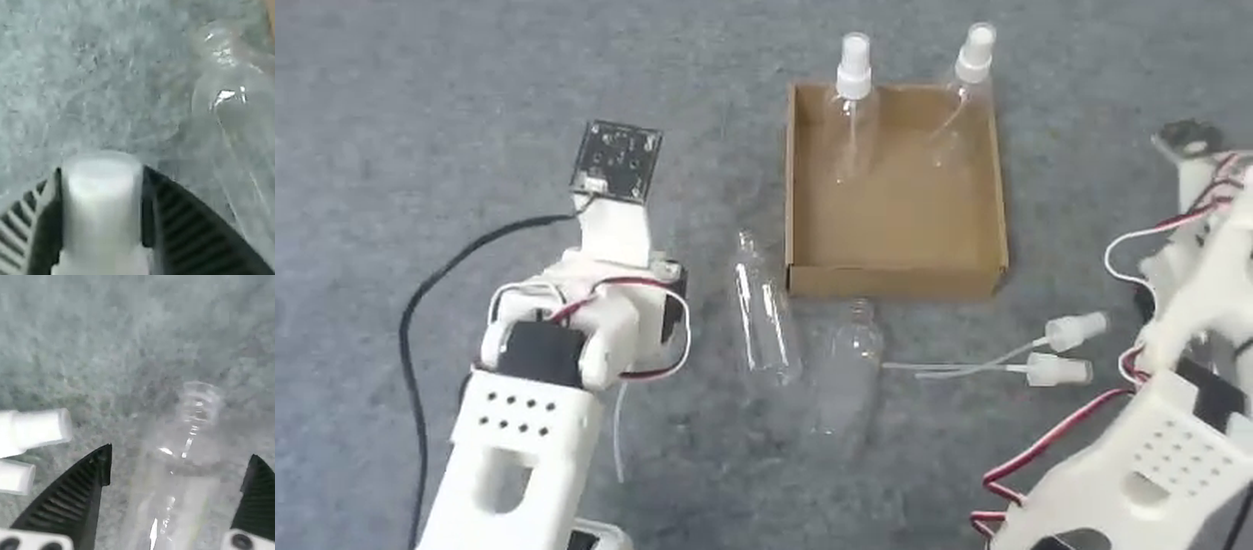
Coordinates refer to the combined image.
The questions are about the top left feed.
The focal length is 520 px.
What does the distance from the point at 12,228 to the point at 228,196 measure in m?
0.120

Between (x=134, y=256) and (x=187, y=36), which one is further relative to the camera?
(x=187, y=36)

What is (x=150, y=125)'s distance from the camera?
22.1 centimetres

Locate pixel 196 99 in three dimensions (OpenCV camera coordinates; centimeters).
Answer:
(2.6, -1.6, 22.4)

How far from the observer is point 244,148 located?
218mm

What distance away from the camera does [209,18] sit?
0.233 metres

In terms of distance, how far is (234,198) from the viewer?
21.3cm

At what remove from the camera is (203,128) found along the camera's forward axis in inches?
8.69

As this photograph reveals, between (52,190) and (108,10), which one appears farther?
(108,10)

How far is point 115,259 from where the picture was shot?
0.432 ft

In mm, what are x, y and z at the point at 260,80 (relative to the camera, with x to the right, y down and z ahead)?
(53, -25, 226)

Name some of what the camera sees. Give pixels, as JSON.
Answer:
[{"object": "slim clear bottle", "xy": [261, 183]}]

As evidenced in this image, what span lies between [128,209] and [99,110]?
10.0 cm

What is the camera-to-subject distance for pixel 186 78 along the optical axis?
22.6cm

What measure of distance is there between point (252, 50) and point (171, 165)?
6.3 cm

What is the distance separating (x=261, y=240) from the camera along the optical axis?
20.9cm

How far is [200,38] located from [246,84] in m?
0.029
